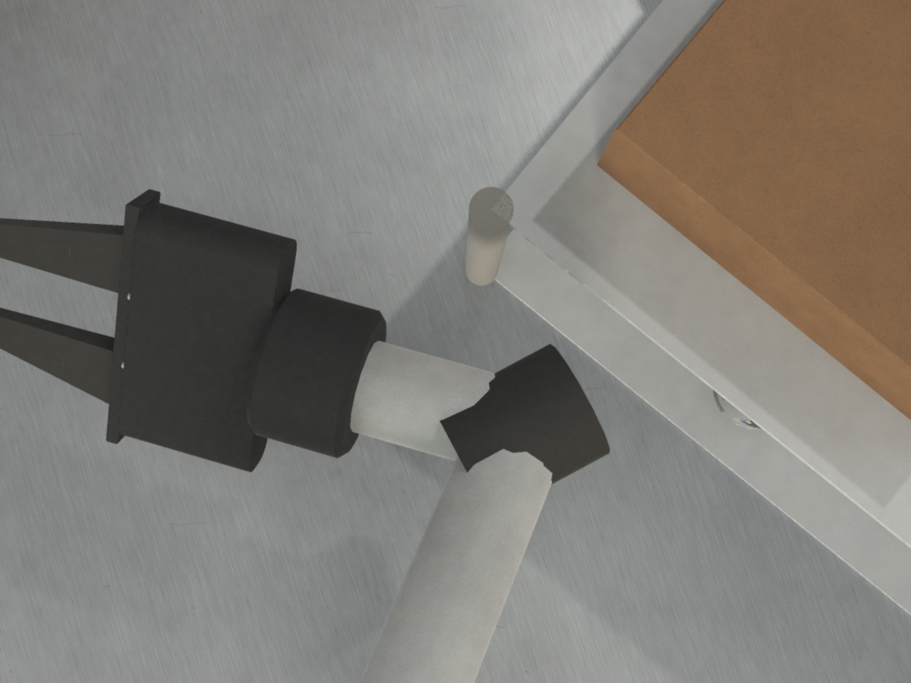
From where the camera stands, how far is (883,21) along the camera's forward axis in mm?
494

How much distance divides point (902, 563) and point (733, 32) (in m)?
0.390

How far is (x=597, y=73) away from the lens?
76.3 cm

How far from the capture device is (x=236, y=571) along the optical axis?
2.420 feet

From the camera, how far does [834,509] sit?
73.5cm

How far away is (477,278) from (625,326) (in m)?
0.100

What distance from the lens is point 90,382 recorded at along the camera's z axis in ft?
1.770

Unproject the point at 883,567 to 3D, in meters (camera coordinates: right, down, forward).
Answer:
(0.263, 0.139, 0.732)

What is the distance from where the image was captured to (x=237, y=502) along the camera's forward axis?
0.741m

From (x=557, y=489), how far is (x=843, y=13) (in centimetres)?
35.0

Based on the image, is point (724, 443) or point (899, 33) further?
point (724, 443)

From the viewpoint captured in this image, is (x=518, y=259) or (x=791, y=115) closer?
(x=791, y=115)

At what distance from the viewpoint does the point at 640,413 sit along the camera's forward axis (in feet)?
2.446

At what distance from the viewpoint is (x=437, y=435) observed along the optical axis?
1.632ft

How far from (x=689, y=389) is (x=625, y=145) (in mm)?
278

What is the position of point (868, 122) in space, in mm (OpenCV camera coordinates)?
(170, -90, 491)

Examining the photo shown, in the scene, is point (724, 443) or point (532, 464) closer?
point (532, 464)

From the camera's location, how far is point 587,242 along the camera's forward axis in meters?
0.552

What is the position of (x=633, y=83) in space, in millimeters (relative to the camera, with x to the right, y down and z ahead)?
(83, -121, 558)

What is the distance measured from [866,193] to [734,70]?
74 mm

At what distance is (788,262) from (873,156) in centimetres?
5.7
